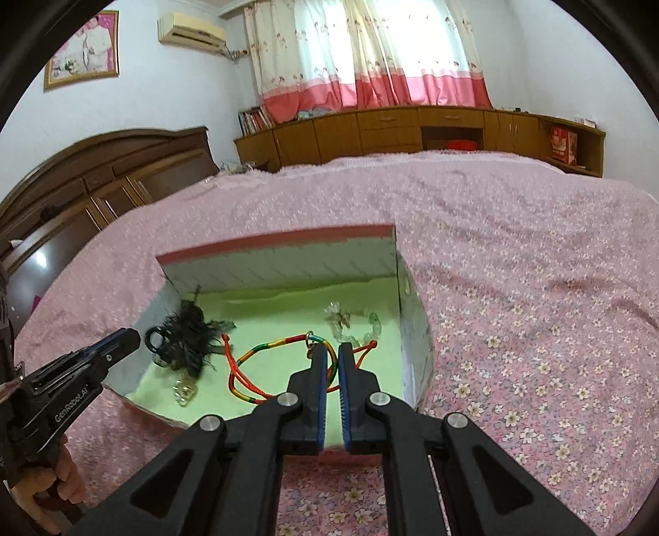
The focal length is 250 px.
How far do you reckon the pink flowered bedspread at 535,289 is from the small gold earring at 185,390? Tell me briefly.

Just about 36.2 centimeters.

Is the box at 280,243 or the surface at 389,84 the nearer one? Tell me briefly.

The box at 280,243, it seems.

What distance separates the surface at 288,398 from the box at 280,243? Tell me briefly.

About 17.0 centimeters, straight-line.

